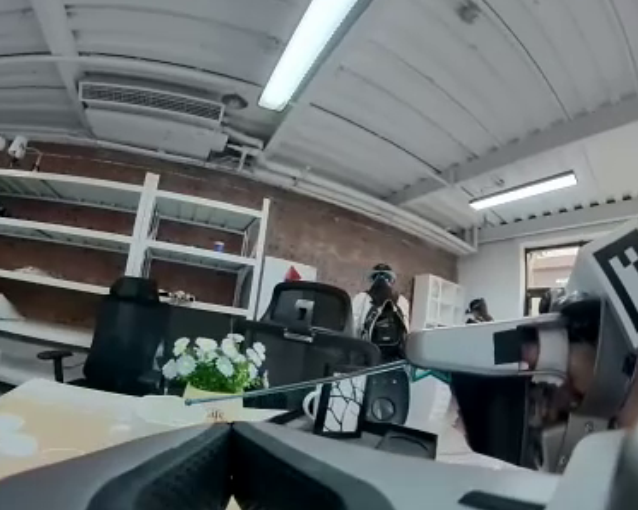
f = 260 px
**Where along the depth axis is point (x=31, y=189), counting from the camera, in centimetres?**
It's about 140.0 centimetres away.

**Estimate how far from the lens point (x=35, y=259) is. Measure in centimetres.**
Estimated at 148.0 centimetres.

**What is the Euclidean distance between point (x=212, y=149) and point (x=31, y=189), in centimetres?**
approx 181.1 centimetres

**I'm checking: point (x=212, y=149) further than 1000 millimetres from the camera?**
Yes

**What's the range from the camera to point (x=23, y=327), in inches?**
Its depth is about 40.6 inches.

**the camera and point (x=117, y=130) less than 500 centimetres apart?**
Yes

